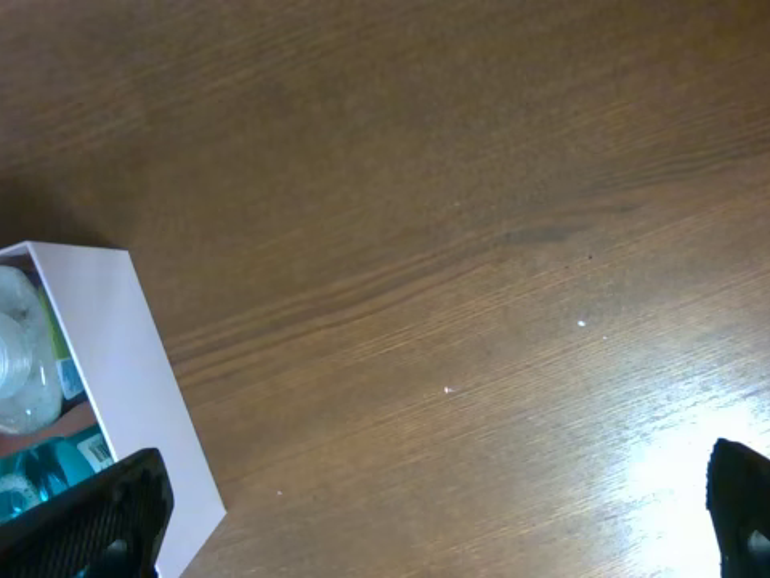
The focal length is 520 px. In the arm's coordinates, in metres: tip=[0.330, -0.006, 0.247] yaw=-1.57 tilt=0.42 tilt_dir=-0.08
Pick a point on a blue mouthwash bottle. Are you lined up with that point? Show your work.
Blue mouthwash bottle: pixel (32, 474)
Going straight down, the gripper lands at: (406, 336)
Error right in the image ≈ -0.172 m
Error up in the image ≈ -0.053 m
Image right, in the arm's axes = (cos(yaw), sin(yaw)) = (cos(-1.57), sin(-1.57)) = (0.001, -1.000)
Image up, in the arm's axes = (-sin(yaw), cos(yaw)) = (1.000, 0.001)
Move = error right × image right + error up × image up = -0.172 × (0.001, -1.000) + (-0.053) × (1.000, 0.001) = (-0.053, 0.172) m
Goal = tip + move = (0.330, -0.006) + (-0.053, 0.172) = (0.277, 0.166) m
Length of the move = √((-0.053)² + 0.172²) = 0.180 m
Lined up (within 0.02 m)? 0.180 ≥ 0.02, so no
